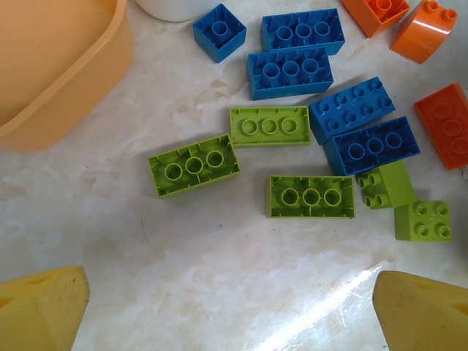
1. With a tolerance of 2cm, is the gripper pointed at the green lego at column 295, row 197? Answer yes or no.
No
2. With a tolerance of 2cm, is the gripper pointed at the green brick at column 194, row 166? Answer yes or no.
No
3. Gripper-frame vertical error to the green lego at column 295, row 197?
Shift 3.7cm down.
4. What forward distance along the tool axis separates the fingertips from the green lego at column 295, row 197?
Looks like 12.1cm.
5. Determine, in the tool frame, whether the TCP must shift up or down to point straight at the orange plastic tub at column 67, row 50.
It's up.
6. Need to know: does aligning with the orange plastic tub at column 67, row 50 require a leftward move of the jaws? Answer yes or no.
Yes
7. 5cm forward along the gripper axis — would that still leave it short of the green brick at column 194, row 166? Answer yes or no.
Yes
